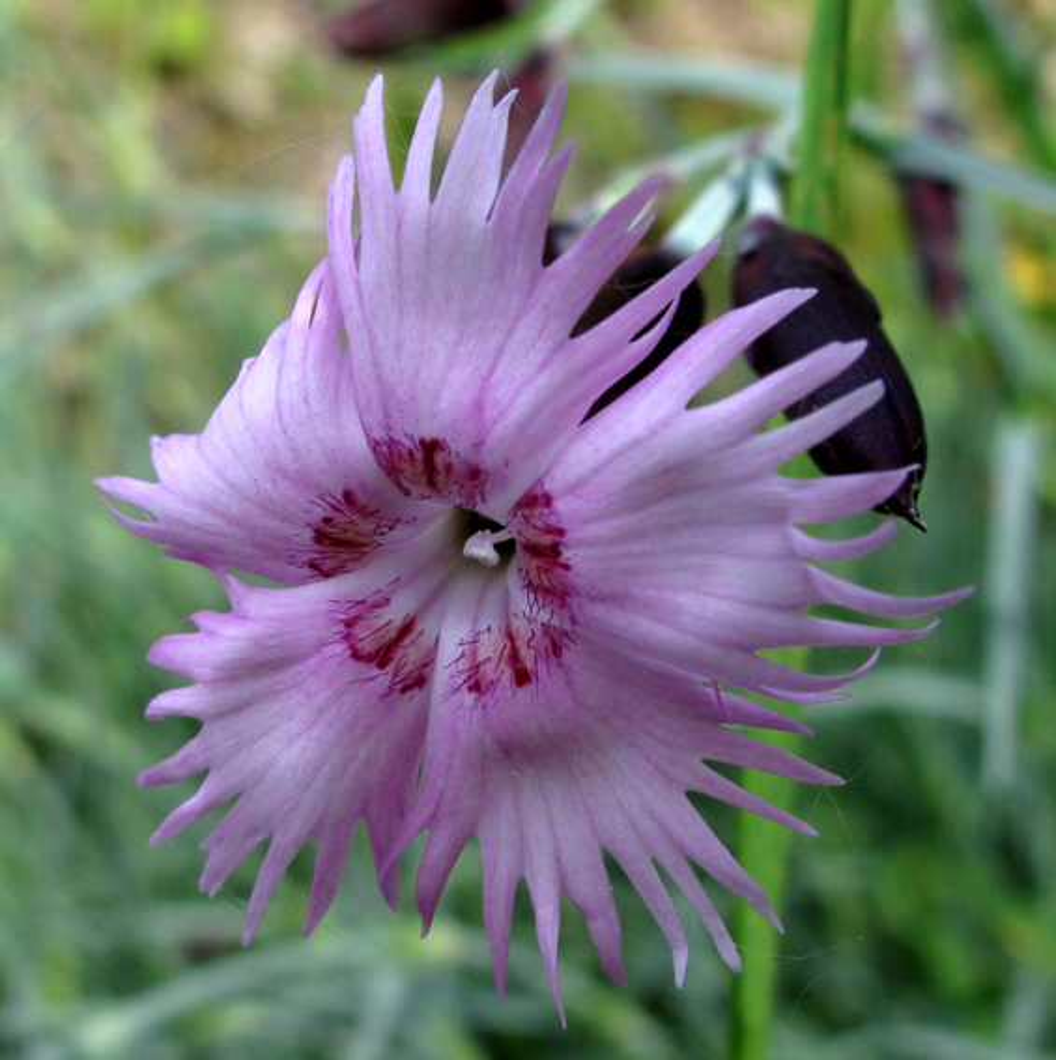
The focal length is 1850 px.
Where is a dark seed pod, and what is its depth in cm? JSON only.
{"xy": [823, 326], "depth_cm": 6.6}
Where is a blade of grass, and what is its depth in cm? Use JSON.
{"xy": [1010, 595], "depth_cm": 12.3}
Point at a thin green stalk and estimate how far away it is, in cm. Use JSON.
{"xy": [770, 875], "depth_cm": 7.1}
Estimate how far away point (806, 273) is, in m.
0.069
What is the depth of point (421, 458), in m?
0.070
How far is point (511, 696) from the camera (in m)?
0.071
